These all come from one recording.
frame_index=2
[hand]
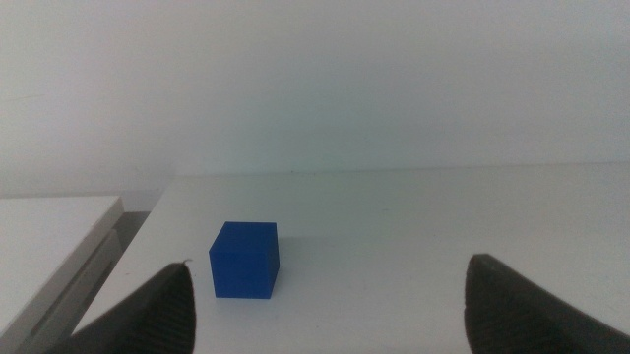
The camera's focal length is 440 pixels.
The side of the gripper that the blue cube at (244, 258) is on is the left.
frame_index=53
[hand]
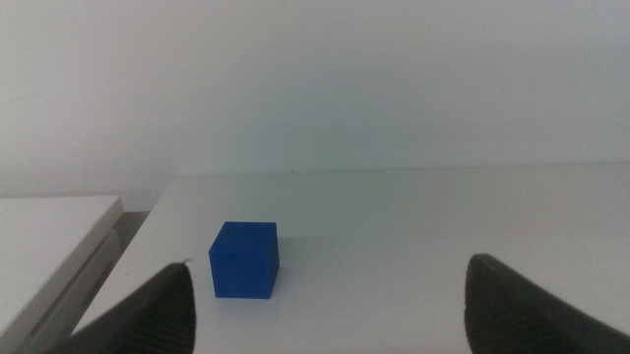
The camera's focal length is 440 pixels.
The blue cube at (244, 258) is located 10.9 in from the end effector's fingertips.
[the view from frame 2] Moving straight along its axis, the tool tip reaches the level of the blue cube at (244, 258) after 9.1 in.
